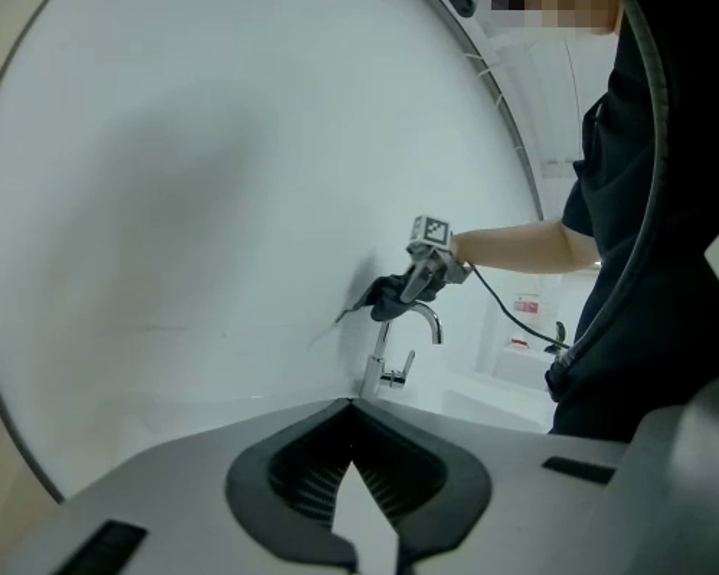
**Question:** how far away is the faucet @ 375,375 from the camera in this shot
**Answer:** 50.3 centimetres or so.

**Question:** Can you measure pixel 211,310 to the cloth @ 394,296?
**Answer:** The distance is about 35.3 centimetres.

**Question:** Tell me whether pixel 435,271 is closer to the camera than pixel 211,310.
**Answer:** nope

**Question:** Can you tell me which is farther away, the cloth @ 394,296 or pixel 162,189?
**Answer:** Farther: the cloth @ 394,296

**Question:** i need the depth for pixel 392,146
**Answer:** Approximately 59.3 centimetres.

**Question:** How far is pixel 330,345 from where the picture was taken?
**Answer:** Somewhere near 50.6 centimetres.

